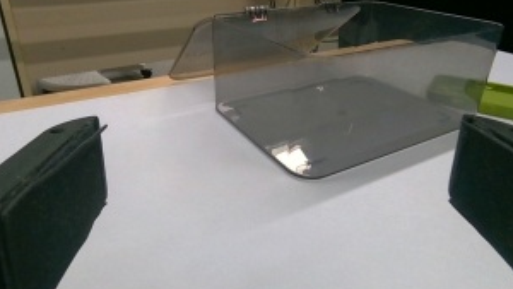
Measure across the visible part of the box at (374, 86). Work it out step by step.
Physical span ≈ 25.6 cm
Endpoints: (215, 98), (486, 78)
Apparent span = √((486 − 215)² + (98 − 78)²) = 272 px
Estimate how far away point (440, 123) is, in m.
0.337
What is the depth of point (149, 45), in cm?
150.2
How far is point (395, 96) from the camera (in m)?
0.289
